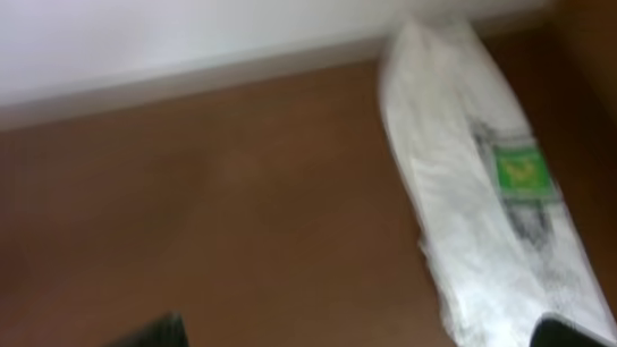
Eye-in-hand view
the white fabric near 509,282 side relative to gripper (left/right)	right
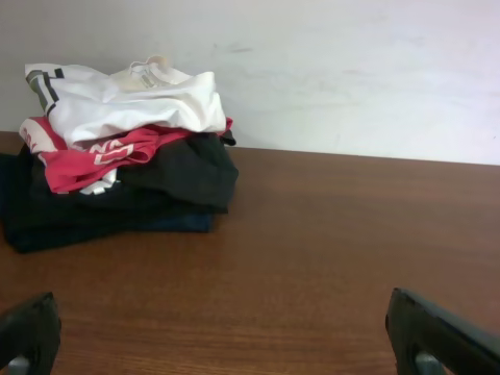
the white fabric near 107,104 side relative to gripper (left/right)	left
